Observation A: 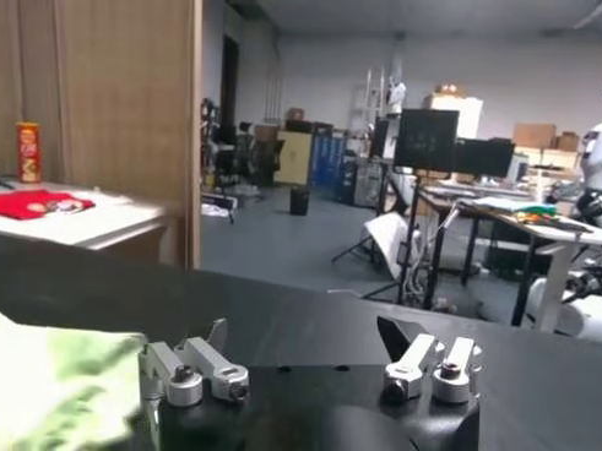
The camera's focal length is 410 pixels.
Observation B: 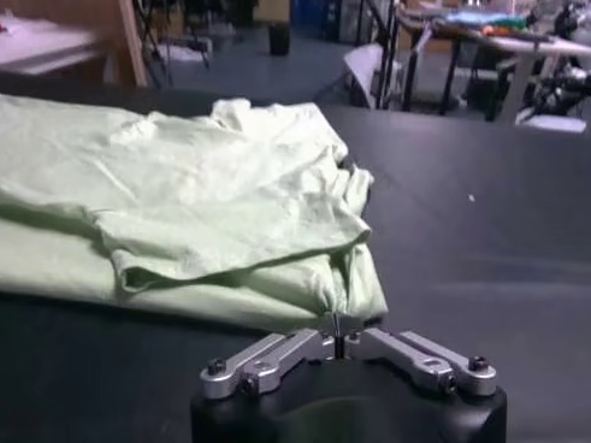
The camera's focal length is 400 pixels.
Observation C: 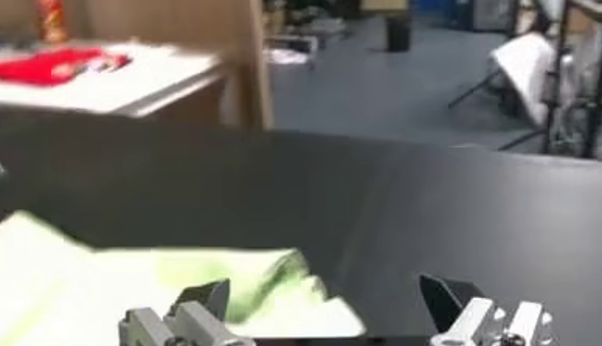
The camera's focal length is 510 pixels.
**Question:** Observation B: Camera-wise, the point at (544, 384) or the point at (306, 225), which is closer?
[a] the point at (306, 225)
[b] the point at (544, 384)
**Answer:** b

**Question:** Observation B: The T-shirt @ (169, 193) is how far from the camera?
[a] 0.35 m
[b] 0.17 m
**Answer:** a

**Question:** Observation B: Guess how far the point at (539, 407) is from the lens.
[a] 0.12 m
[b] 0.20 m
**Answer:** b

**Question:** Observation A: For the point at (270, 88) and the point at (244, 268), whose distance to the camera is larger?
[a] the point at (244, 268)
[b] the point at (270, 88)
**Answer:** b

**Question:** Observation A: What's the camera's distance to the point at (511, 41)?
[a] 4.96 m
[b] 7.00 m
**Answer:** b

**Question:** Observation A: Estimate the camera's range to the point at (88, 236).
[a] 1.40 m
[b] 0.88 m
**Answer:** b

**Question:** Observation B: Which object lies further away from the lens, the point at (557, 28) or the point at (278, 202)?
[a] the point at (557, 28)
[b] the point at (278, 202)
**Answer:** a

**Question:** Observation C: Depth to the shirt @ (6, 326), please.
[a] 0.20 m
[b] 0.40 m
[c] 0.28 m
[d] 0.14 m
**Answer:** c

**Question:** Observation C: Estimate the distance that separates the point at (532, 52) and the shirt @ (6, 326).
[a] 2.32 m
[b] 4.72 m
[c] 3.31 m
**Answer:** c

